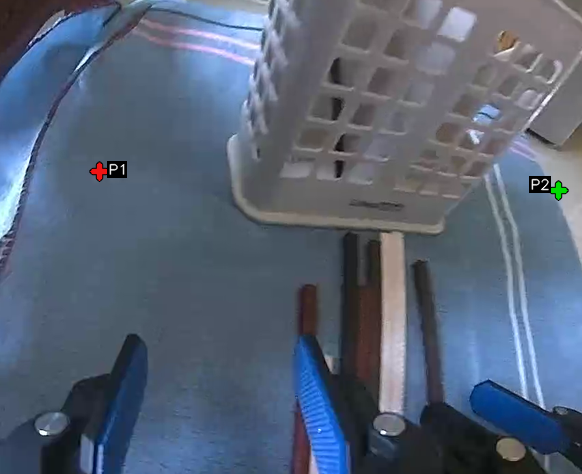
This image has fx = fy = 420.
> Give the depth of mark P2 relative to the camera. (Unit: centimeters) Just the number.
152.3
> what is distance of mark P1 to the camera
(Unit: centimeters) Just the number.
18.0
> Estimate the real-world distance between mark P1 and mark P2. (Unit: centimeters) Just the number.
183.7
